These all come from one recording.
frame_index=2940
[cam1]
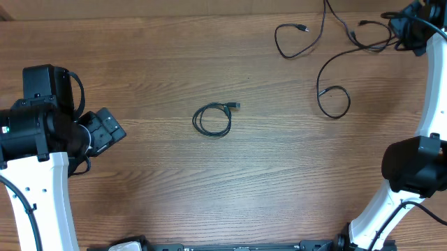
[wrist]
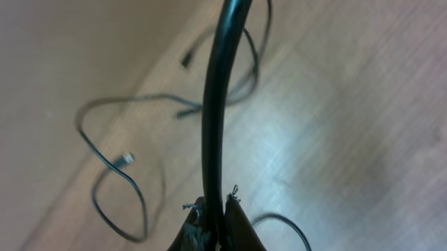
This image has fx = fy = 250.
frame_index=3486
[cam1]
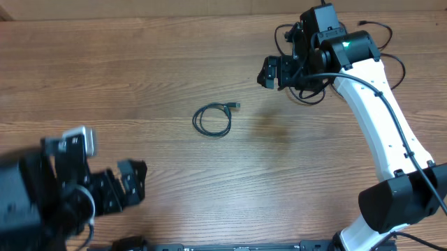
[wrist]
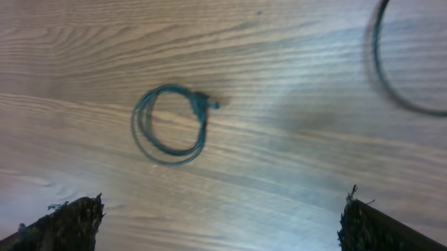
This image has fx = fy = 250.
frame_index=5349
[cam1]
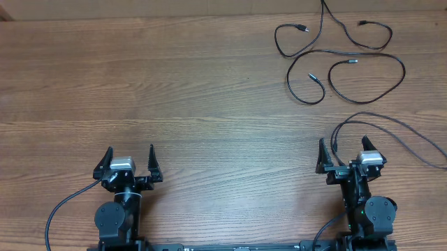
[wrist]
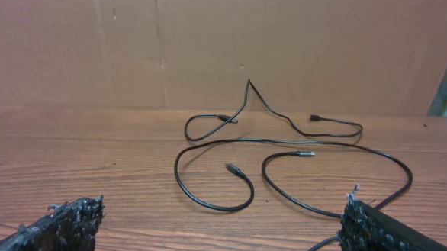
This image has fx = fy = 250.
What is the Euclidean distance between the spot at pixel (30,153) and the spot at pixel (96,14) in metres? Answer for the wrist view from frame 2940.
As the crow flies, the spot at pixel (30,153) to the spot at pixel (96,14) is 0.217 m.
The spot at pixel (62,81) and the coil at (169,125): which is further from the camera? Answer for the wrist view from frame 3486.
In terms of distance to the camera, between the spot at pixel (62,81) and the coil at (169,125) the larger belongs to the spot at pixel (62,81).
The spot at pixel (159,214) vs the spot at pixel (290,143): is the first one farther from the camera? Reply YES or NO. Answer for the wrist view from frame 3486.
YES
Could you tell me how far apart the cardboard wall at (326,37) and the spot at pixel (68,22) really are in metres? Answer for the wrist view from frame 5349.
From the cardboard wall at (326,37) to the spot at pixel (68,22) it is 0.588 m.
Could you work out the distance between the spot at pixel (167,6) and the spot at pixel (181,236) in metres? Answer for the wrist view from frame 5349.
A string stretched from the spot at pixel (167,6) to the spot at pixel (181,236) would measure 0.467 m.
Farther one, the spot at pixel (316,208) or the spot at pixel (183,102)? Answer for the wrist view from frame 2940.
Given the spot at pixel (316,208) and the spot at pixel (183,102), the farther one from the lens is the spot at pixel (183,102).
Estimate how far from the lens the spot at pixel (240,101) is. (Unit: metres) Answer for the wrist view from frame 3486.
The spot at pixel (240,101) is at a depth of 0.306 m.
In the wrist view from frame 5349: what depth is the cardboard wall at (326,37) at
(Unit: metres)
From the lens, the cardboard wall at (326,37) is about 0.543 m away.
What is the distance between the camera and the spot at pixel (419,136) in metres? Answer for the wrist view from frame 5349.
The range from the camera to the spot at pixel (419,136) is 0.514 m.
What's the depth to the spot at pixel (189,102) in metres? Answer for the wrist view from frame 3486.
Measured from the camera, the spot at pixel (189,102) is 0.334 m away.
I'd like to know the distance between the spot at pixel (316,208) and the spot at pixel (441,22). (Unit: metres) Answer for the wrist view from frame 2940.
The segment joining the spot at pixel (316,208) and the spot at pixel (441,22) has a length of 0.273 m.
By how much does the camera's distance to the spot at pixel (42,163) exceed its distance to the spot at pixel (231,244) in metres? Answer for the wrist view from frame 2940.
Relative to the spot at pixel (231,244), the spot at pixel (42,163) is further back by 0.312 m.
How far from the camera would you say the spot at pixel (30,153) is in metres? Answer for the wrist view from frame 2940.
Seen from the camera, the spot at pixel (30,153) lies at a depth of 0.346 m.
